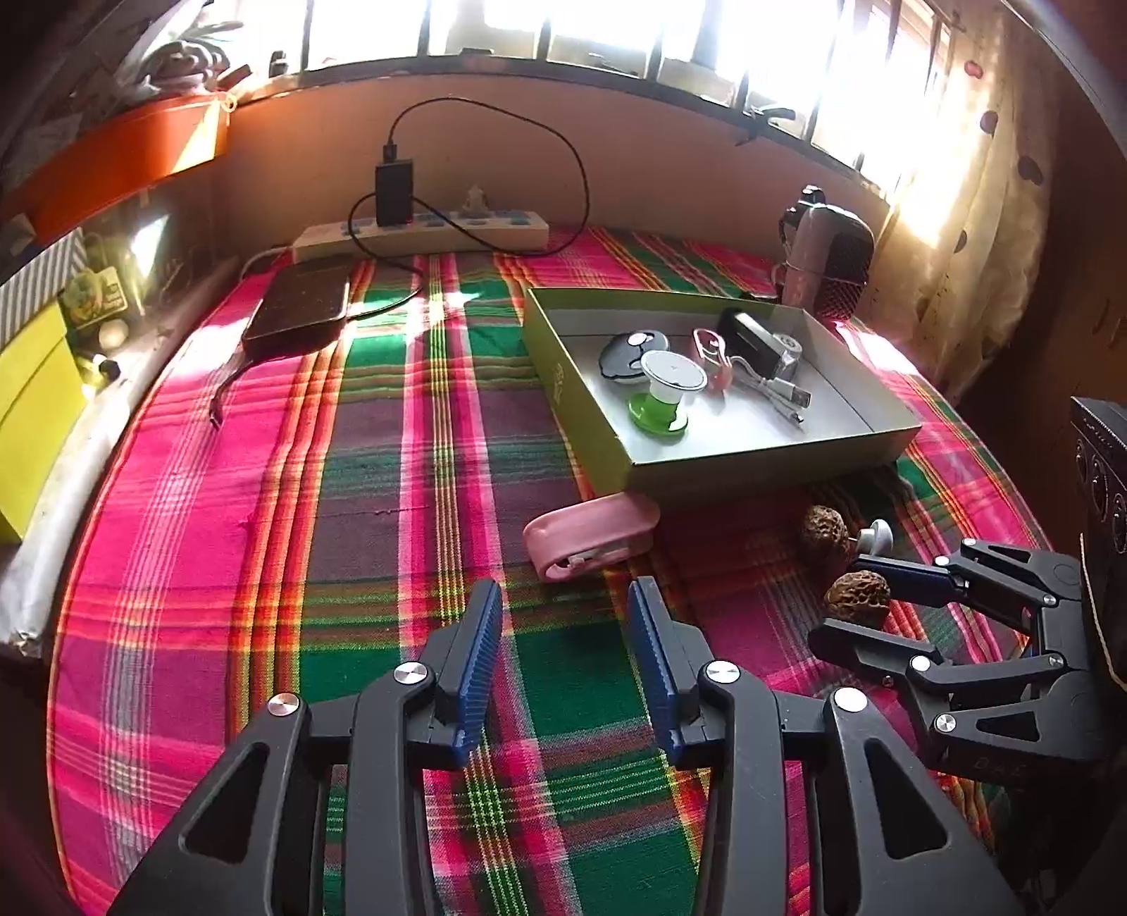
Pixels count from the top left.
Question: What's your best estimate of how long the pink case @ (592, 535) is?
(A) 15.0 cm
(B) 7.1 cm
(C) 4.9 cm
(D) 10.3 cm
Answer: (C) 4.9 cm

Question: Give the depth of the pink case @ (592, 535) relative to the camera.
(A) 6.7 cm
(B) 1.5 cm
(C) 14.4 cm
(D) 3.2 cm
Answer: (C) 14.4 cm

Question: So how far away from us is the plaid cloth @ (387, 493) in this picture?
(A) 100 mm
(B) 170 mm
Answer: (B) 170 mm

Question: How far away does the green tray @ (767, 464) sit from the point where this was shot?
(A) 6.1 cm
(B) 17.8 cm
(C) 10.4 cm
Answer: (B) 17.8 cm

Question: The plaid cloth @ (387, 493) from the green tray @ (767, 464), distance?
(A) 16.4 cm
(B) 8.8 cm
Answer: (A) 16.4 cm

